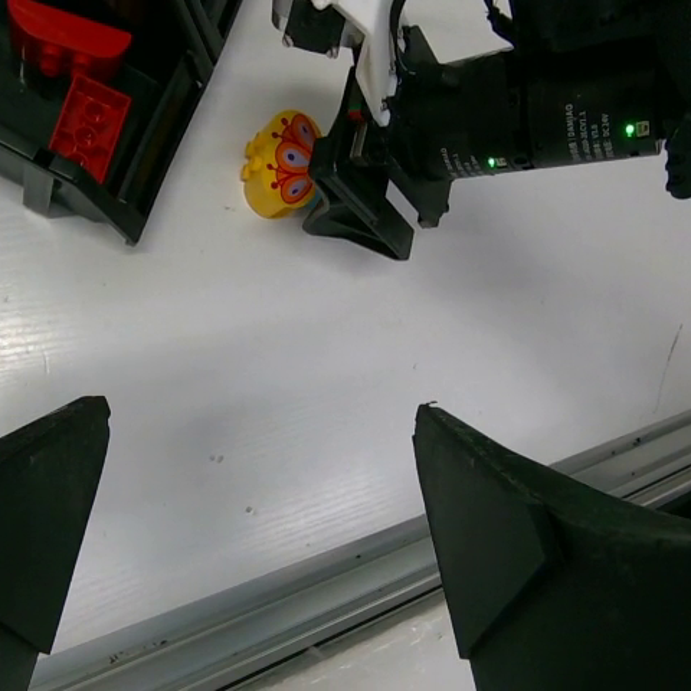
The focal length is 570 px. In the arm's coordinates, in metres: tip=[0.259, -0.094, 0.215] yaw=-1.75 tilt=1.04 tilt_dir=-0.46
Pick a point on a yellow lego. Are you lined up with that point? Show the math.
Yellow lego: at (275, 172)
Spot straight below the gripper: (127, 406)
Error right in the image ≈ 0.079 m
Error up in the image ≈ 0.145 m
Image right, in the arm's axes = (cos(yaw), sin(yaw)) = (cos(-1.75), sin(-1.75)) = (-0.178, -0.984)
Image up, in the arm's axes = (-sin(yaw), cos(yaw)) = (0.984, -0.178)
Move = error right * image right + error up * image up = 0.079 * (-0.178, -0.984) + 0.145 * (0.984, -0.178) = (0.129, -0.104) m
Target = tip + move = (0.259, -0.094) + (0.129, -0.104) = (0.388, -0.198) m
Distance to move = sqrt(0.129^2 + (-0.104)^2) = 0.166 m
Lined up (within 0.02 m)? 0.166 >= 0.02, so no
